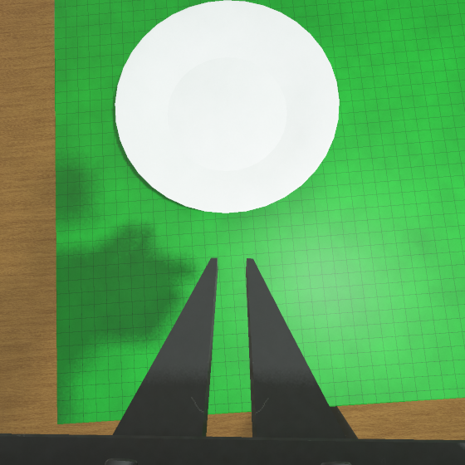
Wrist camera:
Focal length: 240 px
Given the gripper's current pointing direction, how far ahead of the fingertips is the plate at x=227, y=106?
22.9 centimeters.
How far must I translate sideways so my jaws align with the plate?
Left: 0.8 centimeters.
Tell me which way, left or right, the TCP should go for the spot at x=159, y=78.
Left.
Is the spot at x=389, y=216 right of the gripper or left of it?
Right.
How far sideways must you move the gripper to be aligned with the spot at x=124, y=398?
Left: 11.0 centimeters.
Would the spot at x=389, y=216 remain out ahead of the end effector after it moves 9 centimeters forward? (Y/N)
Y.
